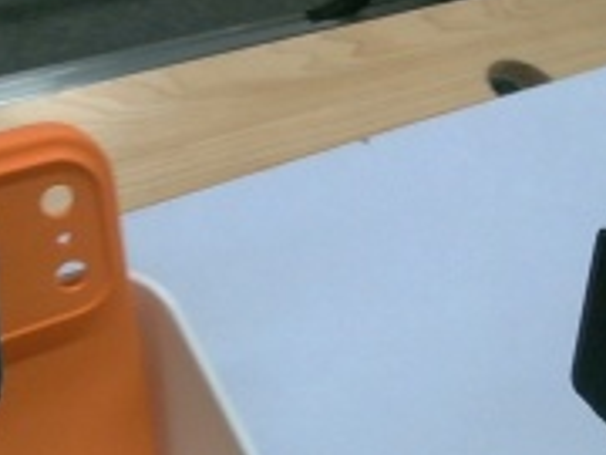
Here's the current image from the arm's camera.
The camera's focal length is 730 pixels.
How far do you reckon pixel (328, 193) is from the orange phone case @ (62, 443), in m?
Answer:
0.204 m.
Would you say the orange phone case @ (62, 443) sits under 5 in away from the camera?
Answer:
No.
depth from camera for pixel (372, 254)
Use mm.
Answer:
351 mm.
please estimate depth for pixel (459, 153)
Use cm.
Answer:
40.8 cm.
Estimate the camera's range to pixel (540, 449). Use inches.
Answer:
12.3 in.
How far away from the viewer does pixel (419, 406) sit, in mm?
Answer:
310 mm.
